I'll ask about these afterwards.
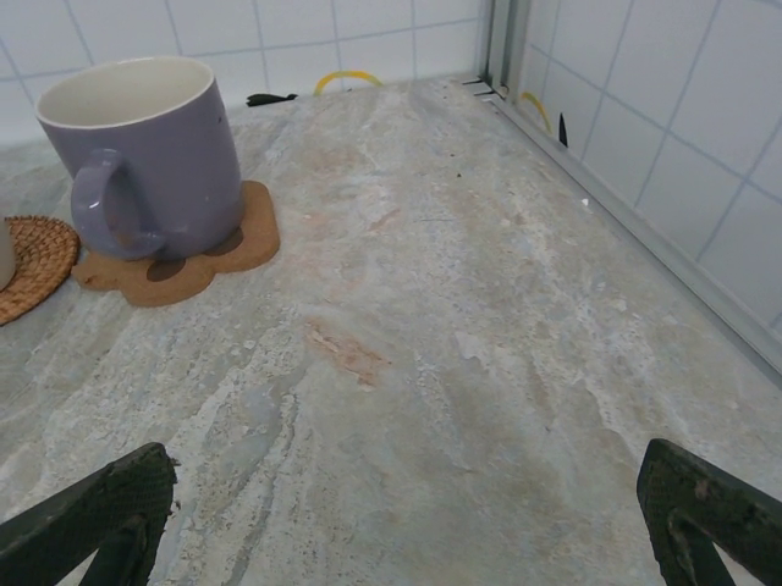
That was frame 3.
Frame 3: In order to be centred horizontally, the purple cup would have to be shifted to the right.
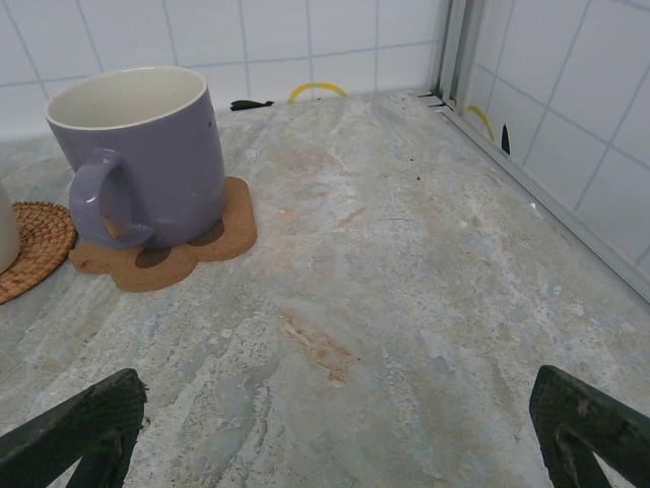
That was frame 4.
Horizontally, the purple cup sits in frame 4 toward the left.
